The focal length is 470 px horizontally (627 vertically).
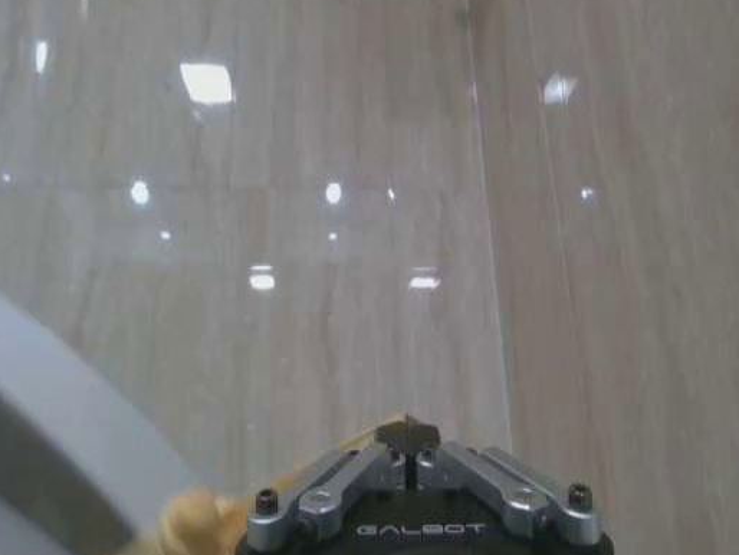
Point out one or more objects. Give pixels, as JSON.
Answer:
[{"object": "yellow strap", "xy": [193, 537]}]

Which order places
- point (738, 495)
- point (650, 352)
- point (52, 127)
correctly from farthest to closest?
point (52, 127) > point (650, 352) > point (738, 495)

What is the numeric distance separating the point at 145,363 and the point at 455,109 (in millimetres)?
656

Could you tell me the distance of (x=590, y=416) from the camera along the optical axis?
49.4cm

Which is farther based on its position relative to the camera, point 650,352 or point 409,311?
point 409,311

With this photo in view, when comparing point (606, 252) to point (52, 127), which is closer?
point (606, 252)

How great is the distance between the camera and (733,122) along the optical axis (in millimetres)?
311

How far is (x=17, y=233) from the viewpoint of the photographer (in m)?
0.787

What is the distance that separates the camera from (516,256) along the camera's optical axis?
0.717m

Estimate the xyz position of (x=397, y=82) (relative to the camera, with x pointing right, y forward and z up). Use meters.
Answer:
(0.058, 0.931, 0.291)

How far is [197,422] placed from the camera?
706 millimetres

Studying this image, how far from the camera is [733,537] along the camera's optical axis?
0.987 ft

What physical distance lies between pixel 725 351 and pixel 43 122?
3.360ft

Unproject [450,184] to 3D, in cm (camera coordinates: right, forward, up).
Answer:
(15.6, 87.4, 13.1)

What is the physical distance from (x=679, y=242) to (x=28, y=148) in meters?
0.985

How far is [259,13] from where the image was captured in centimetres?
95.2

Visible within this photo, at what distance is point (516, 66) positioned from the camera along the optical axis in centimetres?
72.5

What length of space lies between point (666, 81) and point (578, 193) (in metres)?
0.156
